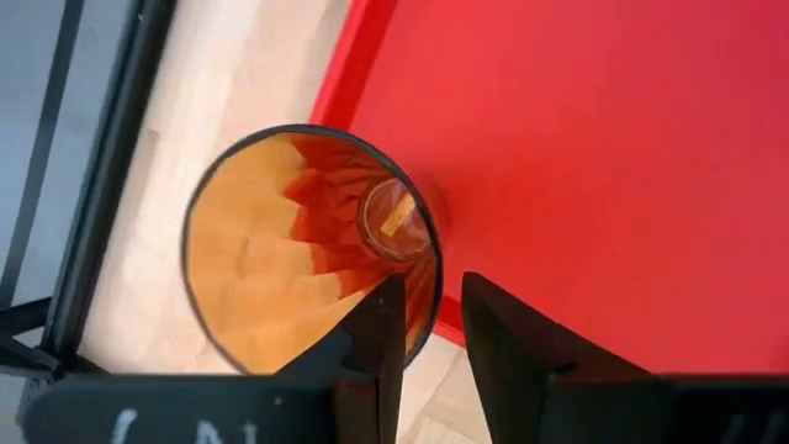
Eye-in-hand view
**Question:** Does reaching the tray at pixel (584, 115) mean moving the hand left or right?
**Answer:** Right.

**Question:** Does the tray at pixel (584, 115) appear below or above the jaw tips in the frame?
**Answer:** Above.

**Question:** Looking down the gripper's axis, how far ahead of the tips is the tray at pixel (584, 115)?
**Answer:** Approx. 16 cm.

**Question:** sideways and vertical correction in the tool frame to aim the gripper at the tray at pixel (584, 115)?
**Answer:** 11 cm right; 4 cm up.

